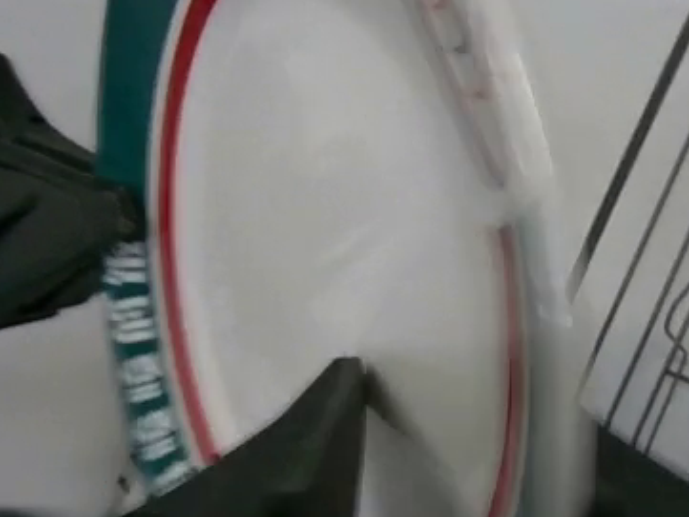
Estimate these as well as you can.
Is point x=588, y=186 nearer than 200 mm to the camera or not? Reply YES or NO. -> NO
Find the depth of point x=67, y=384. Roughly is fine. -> approximately 840 mm
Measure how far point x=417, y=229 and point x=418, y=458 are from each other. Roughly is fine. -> approximately 40 mm
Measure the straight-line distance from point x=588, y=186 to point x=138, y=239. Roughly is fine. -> approximately 383 mm
